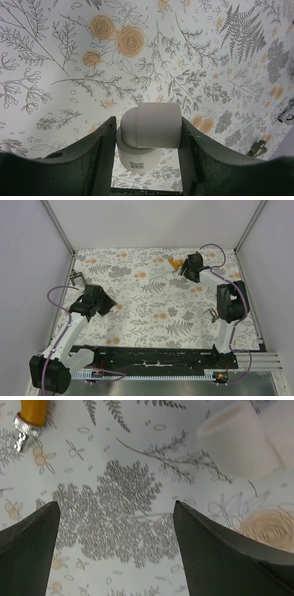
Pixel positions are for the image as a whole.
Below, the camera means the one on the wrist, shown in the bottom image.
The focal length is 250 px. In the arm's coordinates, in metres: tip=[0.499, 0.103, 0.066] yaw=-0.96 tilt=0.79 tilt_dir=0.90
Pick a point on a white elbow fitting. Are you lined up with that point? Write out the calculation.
White elbow fitting: pixel (261, 437)
Going straight down, the gripper lands at: (133, 493)
Error right in the picture ≈ 0.078 m
Error up in the picture ≈ 0.042 m
Picture right, in the arm's axes = (cos(yaw), sin(yaw)) = (cos(-0.96), sin(-0.96)) = (0.574, -0.819)
Picture up, in the arm's axes = (-sin(yaw), cos(yaw)) = (0.819, 0.574)
Move = error right × picture right + error up × picture up = 0.078 × (0.574, -0.819) + 0.042 × (0.819, 0.574) = (0.079, -0.040) m
New position = tip + move = (0.499, 0.103) + (0.079, -0.040) = (0.578, 0.063) m
Distance to move = √(0.079² + (-0.040)²) = 0.089 m
Lined up (within 0.02 m)? 0.089 ≥ 0.02, so no
